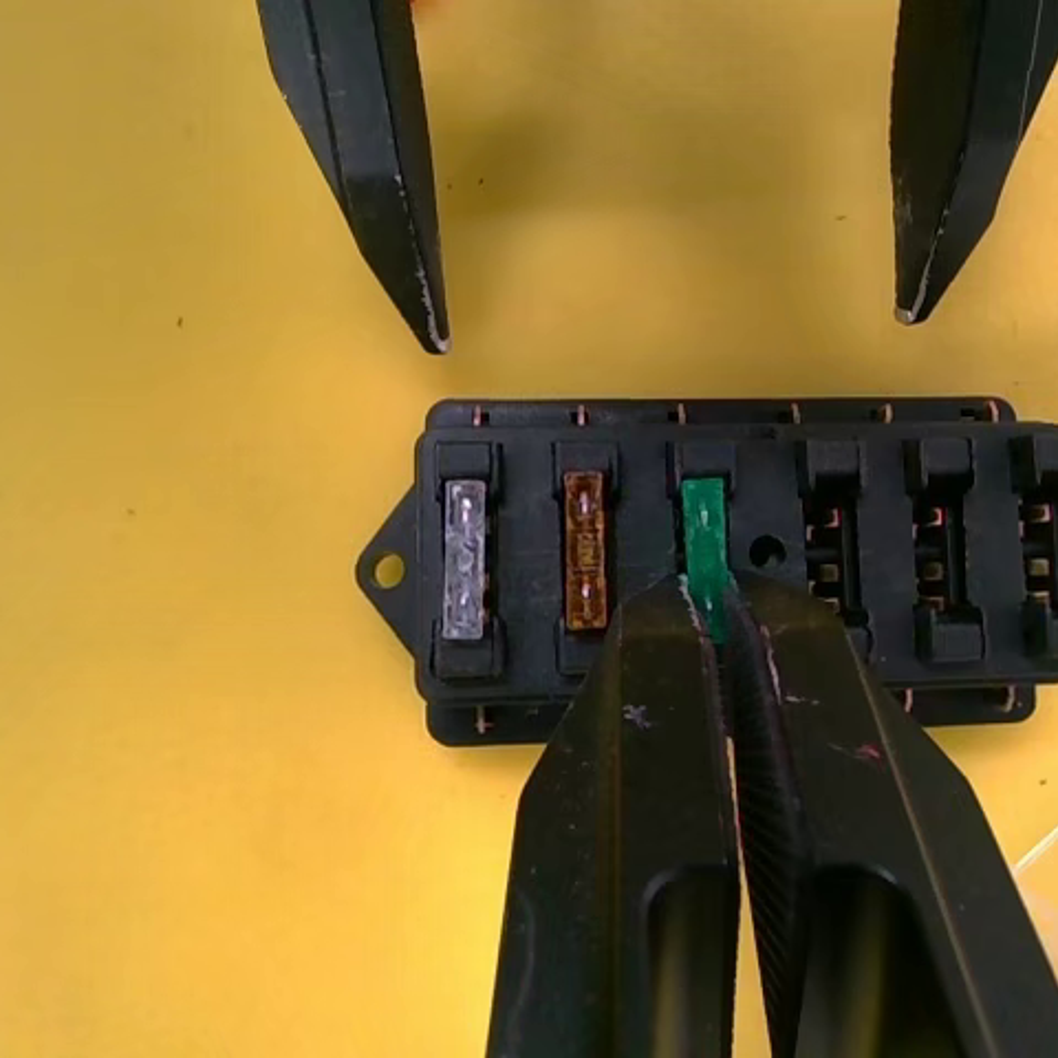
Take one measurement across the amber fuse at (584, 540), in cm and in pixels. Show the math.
True size: about 2.0 cm
Endpoints: (584, 472), (586, 628)
Apparent size = sqrt((586 - 584)^2 + (628 - 472)^2) = 156 px
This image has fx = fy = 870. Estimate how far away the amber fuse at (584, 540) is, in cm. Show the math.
Depth = focal length * true size / apparent size = 870 * 2.0 / 156 = 11.2 cm
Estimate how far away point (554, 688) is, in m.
0.113
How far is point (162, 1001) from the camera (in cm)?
12.6
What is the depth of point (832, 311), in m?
0.150
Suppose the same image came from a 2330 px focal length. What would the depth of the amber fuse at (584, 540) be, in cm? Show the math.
Depth = focal length * true size / apparent size = 2330 * 2.0 / 156 = 29.9 cm
